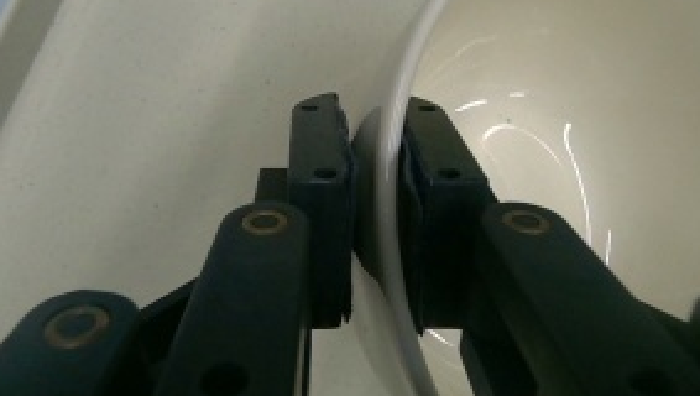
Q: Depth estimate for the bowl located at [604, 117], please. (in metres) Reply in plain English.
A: The bowl located at [604, 117] appears at a camera distance of 0.144m.
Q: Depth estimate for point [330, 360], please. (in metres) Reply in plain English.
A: Point [330, 360] appears at a camera distance of 0.168m.
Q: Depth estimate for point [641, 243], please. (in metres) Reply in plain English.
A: Point [641, 243] appears at a camera distance of 0.148m.
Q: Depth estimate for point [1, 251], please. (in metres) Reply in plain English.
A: Point [1, 251] appears at a camera distance of 0.149m.
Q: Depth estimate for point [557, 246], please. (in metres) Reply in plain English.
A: Point [557, 246] appears at a camera distance of 0.073m.
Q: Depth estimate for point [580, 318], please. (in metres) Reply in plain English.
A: Point [580, 318] appears at a camera distance of 0.060m.
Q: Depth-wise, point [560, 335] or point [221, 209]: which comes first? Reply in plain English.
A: Looking at point [560, 335] and point [221, 209], what sits nearer the lens is point [560, 335].
